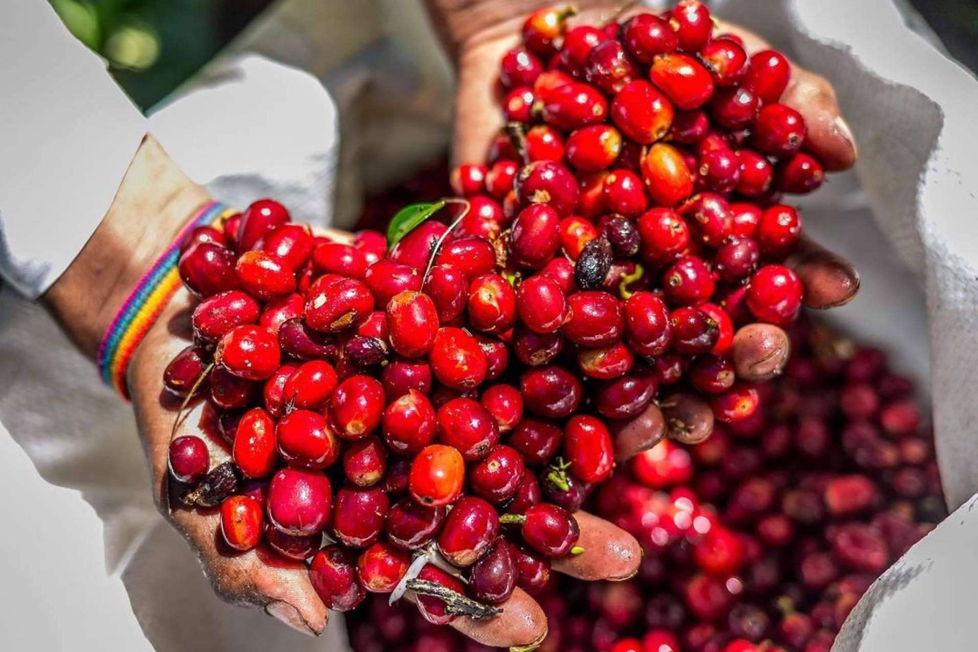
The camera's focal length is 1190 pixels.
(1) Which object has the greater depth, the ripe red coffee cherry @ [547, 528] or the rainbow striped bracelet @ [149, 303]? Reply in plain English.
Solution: Comparing the ripe red coffee cherry @ [547, 528] with the rainbow striped bracelet @ [149, 303], the object at greater depth is the rainbow striped bracelet.
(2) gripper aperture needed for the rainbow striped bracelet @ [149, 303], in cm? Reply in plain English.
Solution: To grasp the rainbow striped bracelet @ [149, 303], the gripper must open about 1.0 centimeters.
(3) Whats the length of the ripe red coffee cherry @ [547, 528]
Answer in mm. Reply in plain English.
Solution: The longest side of the ripe red coffee cherry @ [547, 528] is approximately 18 millimeters.
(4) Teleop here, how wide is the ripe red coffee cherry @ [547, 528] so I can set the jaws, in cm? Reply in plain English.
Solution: The width of the ripe red coffee cherry @ [547, 528] is 1.2 centimeters.
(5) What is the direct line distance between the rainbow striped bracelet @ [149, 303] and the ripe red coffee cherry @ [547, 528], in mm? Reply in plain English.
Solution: The distance of the rainbow striped bracelet @ [149, 303] from the ripe red coffee cherry @ [547, 528] is about 130 millimeters.
